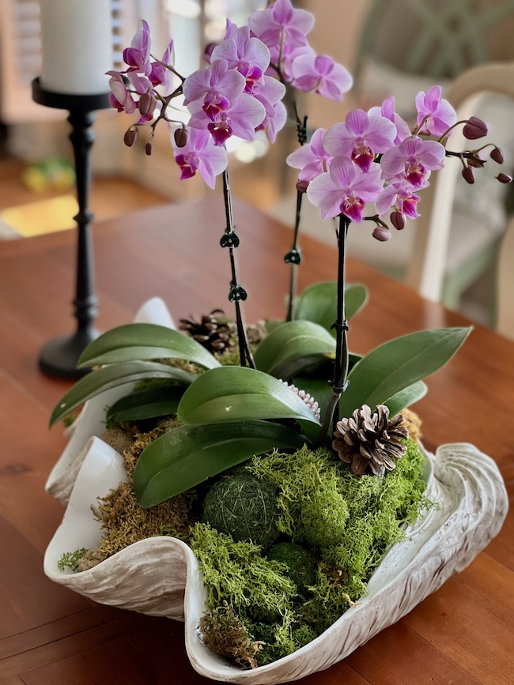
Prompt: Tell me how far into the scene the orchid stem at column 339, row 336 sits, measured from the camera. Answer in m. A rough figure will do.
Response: around 0.99m

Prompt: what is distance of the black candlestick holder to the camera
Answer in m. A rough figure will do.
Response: around 1.44m

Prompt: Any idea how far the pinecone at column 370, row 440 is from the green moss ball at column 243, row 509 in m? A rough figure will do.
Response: around 0.11m

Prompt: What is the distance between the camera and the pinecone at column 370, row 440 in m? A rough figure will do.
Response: around 1.01m

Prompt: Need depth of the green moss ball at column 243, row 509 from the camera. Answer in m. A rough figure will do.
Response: around 1.00m

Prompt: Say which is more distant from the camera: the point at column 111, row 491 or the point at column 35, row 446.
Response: the point at column 35, row 446

